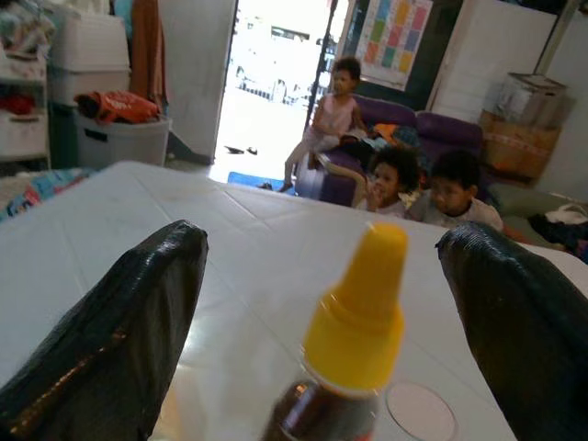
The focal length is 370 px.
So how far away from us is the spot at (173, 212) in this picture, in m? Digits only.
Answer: 0.462
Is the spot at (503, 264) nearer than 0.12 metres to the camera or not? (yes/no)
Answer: Yes
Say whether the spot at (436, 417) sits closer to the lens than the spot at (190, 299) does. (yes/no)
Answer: No
